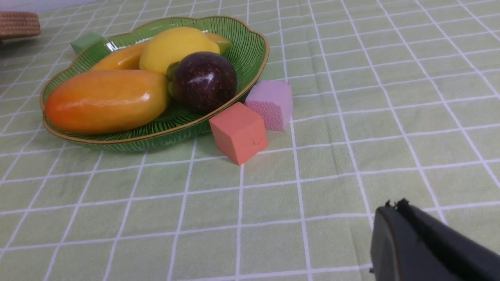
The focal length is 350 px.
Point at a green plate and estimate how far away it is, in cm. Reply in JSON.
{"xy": [151, 135], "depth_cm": 29.9}
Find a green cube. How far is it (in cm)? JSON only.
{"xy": [89, 38], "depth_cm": 48.9}
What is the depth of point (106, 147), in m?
0.32
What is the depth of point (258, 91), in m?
0.33
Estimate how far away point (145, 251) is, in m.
0.26
